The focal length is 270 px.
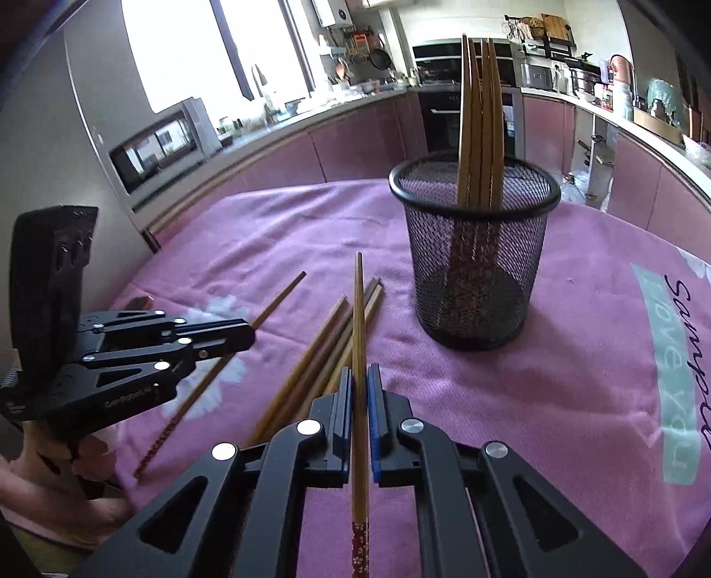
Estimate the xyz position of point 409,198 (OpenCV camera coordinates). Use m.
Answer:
(0.022, -0.047, 0.110)

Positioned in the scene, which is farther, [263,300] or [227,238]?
[227,238]

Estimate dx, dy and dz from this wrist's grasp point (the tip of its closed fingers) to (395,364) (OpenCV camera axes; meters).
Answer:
(0.022, -0.001, 0.035)

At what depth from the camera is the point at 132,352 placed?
0.10m

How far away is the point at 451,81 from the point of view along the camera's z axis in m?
1.51

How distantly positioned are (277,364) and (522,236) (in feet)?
0.56

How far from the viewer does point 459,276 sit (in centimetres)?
12.5

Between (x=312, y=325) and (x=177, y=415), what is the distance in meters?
0.14

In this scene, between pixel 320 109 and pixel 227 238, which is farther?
pixel 320 109

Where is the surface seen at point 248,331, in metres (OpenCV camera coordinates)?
(-0.071, 0.016, 0.167)

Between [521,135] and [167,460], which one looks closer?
[167,460]

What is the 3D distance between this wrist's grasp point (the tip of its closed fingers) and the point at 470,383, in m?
0.06

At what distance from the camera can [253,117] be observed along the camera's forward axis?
114.9 centimetres

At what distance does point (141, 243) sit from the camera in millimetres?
419

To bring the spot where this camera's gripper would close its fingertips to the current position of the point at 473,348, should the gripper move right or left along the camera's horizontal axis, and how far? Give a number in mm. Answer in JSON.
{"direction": "right", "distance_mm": 69}

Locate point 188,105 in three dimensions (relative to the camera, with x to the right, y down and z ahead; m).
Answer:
(-0.530, -0.635, 0.553)

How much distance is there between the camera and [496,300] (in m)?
0.13

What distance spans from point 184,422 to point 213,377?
0.148 feet

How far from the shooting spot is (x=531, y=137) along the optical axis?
57.56 inches

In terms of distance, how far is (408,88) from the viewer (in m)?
1.61

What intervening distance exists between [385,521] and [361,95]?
182.0 cm

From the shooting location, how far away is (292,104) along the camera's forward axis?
4.437 ft

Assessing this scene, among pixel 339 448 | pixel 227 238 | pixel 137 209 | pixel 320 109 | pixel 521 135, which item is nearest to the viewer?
pixel 339 448

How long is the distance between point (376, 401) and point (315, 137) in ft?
3.68

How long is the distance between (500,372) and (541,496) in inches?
4.08

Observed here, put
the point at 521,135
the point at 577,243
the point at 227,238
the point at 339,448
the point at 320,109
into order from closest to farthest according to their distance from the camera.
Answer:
1. the point at 339,448
2. the point at 577,243
3. the point at 227,238
4. the point at 320,109
5. the point at 521,135

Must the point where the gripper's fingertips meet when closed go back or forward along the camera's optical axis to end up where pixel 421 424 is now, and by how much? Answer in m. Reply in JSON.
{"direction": "back", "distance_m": 0.050}
